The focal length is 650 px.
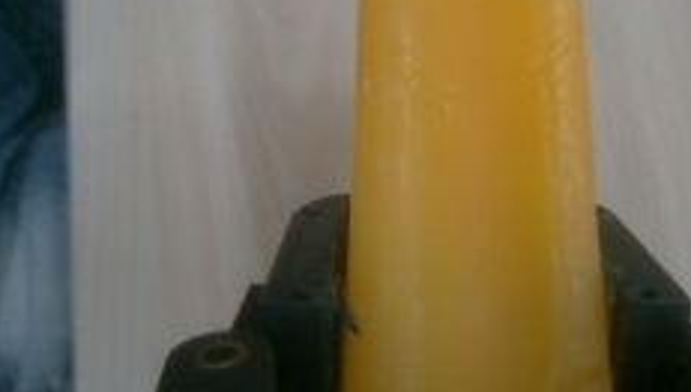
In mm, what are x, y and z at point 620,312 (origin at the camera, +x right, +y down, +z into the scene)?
(31, 13, 70)

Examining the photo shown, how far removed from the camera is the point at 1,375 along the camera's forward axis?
19.7cm

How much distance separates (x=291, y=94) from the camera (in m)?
0.184

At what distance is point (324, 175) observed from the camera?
7.04 inches

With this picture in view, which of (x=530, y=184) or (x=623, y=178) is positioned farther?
(x=623, y=178)

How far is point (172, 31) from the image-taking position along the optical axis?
0.188 metres

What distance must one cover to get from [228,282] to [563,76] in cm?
11.6

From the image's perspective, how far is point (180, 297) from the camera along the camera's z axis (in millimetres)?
173

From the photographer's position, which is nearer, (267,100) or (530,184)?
(530,184)

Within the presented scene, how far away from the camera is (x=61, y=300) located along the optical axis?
0.212m

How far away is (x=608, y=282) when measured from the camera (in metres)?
0.074

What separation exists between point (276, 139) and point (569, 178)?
0.376ft

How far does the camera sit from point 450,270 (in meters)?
0.075

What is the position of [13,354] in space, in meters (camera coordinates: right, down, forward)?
(-0.099, 0.048, 0.200)

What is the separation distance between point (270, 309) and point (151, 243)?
0.112 meters

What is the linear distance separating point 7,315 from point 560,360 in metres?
0.187

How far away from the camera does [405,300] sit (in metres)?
0.075

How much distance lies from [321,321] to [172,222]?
114mm

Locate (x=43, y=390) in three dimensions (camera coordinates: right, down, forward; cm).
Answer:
(-8.8, 5.7, 19.6)

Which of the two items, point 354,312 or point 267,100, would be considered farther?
point 267,100

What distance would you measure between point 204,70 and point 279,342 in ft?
0.422
